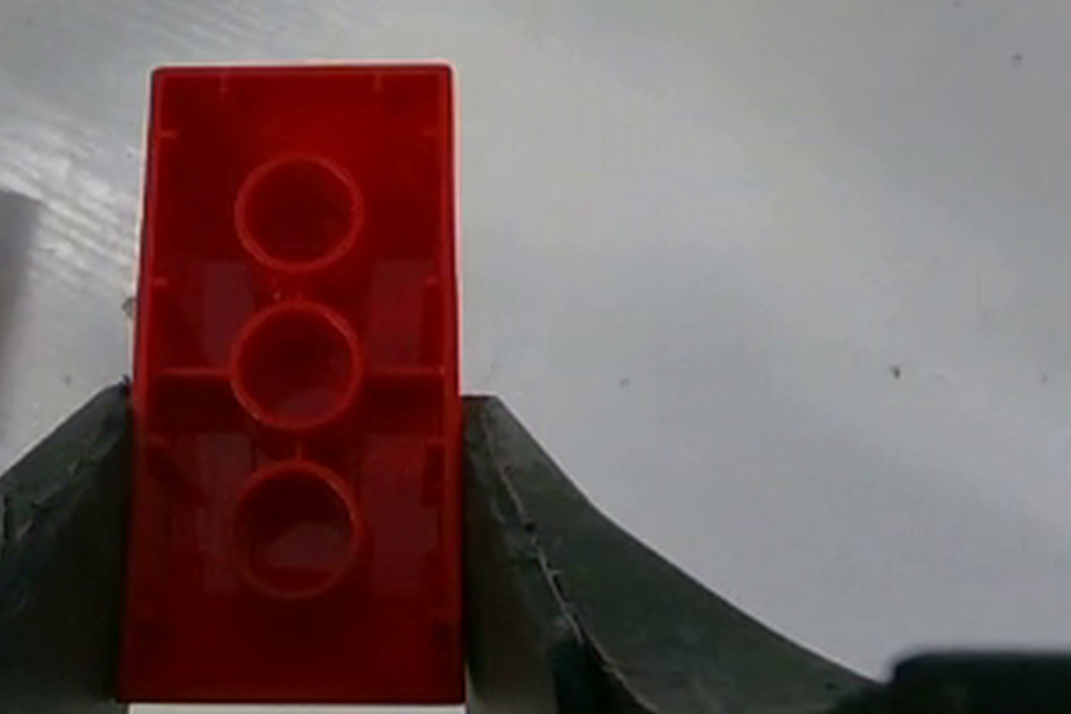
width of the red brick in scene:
3.1 centimetres
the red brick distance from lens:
13.6 centimetres
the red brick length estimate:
6.2 centimetres
